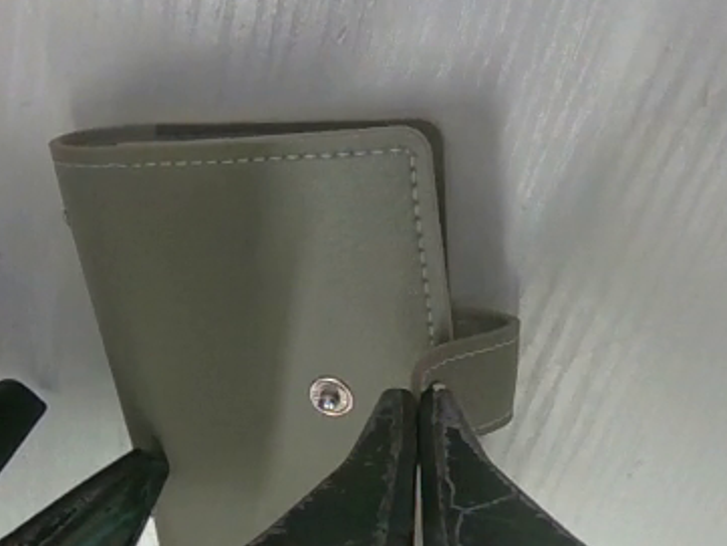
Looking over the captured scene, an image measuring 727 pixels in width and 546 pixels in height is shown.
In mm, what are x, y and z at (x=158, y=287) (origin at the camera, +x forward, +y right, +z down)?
(181, -42, 3)

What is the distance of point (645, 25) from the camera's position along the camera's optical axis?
15.6 centimetres

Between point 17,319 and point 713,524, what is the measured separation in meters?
0.167

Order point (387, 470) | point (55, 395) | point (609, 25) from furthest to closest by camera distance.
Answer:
point (55, 395) → point (609, 25) → point (387, 470)

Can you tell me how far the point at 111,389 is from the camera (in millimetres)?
208

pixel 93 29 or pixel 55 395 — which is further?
pixel 55 395

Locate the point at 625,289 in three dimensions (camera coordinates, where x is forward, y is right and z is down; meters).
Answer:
(0.175, 0.054, 0.003)

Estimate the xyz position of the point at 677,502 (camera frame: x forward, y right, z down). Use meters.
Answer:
(0.192, 0.072, 0.053)

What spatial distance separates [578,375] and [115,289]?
0.325 ft

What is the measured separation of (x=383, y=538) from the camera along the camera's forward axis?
83 mm

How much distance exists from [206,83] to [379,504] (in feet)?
0.355

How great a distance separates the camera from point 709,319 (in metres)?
0.174

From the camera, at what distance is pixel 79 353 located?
0.676 ft

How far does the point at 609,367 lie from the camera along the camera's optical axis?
0.182 metres

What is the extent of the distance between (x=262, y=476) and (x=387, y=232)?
6.5cm

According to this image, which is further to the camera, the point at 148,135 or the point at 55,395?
the point at 55,395

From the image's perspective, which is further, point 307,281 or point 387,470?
point 307,281

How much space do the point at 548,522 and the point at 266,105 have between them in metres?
0.112

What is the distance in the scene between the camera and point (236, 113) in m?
0.177

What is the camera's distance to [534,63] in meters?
0.162

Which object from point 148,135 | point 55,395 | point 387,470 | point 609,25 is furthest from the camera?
point 55,395

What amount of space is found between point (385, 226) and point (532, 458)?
0.208 ft

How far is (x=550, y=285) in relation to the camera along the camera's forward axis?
17.8 centimetres
